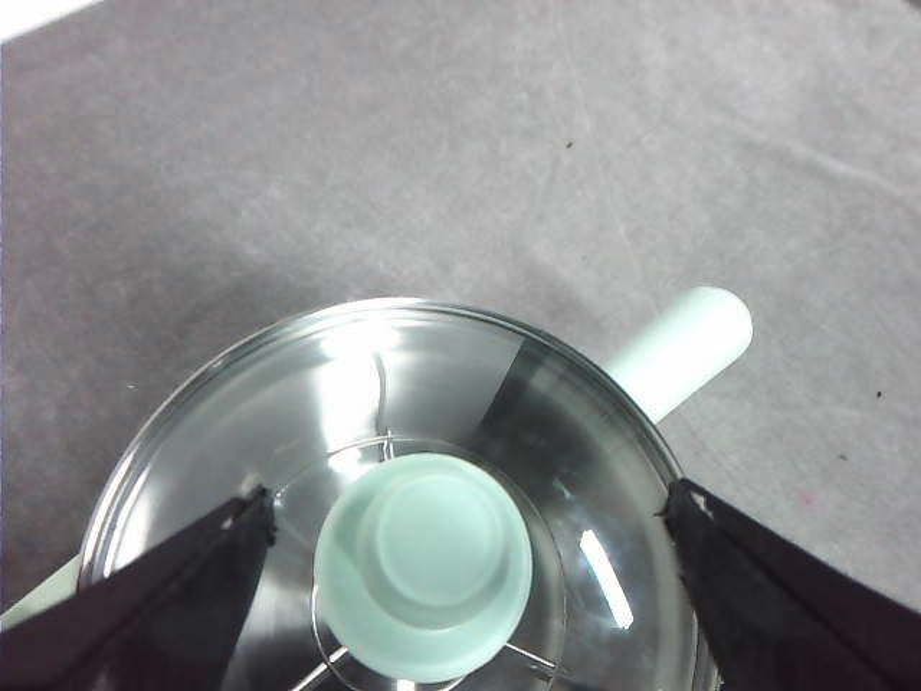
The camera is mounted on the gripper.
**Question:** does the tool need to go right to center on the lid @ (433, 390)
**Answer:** No.

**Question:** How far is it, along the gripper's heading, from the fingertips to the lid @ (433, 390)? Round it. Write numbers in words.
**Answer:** Nine centimetres.

